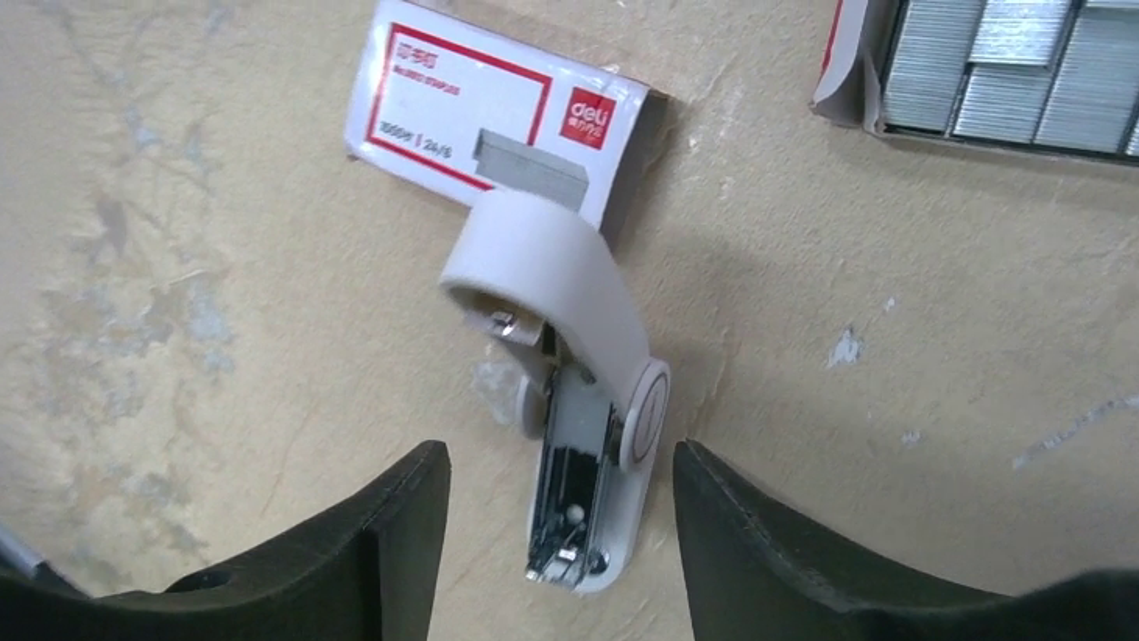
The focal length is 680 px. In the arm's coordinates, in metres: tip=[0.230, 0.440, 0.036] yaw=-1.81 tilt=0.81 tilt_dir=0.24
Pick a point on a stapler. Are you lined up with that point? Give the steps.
Stapler: at (580, 453)
Where the gripper would land if lowered straight down: (560, 454)
Offset right in the image ≈ 0.004 m
Offset up in the image ≈ 0.000 m
Image right, in the arm's axes = (cos(yaw), sin(yaw)) = (cos(-1.81), sin(-1.81)) = (-0.237, -0.972)
Image up, in the arm's axes = (-sin(yaw), cos(yaw)) = (0.972, -0.237)
Move = offset right × image right + offset up × image up = 0.004 × (-0.237, -0.972) + 0.000 × (0.972, -0.237) = (-0.001, -0.004) m
Goal = tip + move = (0.230, 0.440) + (-0.001, -0.004) = (0.229, 0.436) m
Length of the move = √((-0.001)² + (-0.004)²) = 0.004 m
Lined up (within 0.02 m)? 0.004 < 0.02, so yes
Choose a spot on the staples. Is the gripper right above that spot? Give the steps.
Staples: at (1046, 70)
Where the gripper would land if lowered straight down: (560, 454)
Offset right in the image ≈ 0.084 m
Offset up in the image ≈ 0.073 m
Image right, in the arm's axes = (cos(yaw), sin(yaw)) = (cos(-1.81), sin(-1.81)) = (-0.237, -0.972)
Image up, in the arm's axes = (-sin(yaw), cos(yaw)) = (0.972, -0.237)
Move = offset right × image right + offset up × image up = 0.084 × (-0.237, -0.972) + 0.073 × (0.972, -0.237) = (0.051, -0.099) m
Goal = tip + move = (0.230, 0.440) + (0.051, -0.099) = (0.281, 0.341) m
Length of the move = √(0.051² + (-0.099)²) = 0.111 m
Lined up (within 0.02 m)? 0.111 ≥ 0.02, so no
